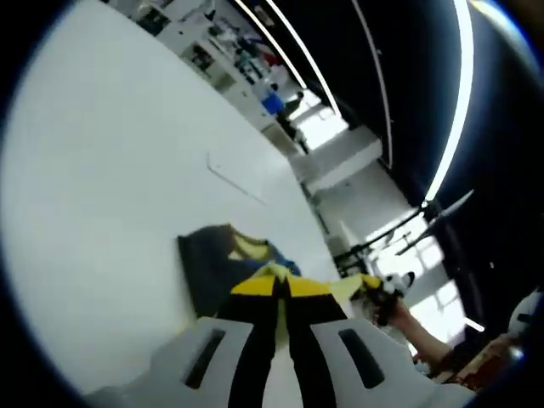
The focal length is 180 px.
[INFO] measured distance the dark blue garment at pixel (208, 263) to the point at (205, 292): 4.6 cm
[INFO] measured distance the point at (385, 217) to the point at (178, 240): 492.4 cm
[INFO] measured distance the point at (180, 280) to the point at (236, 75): 259.8 cm
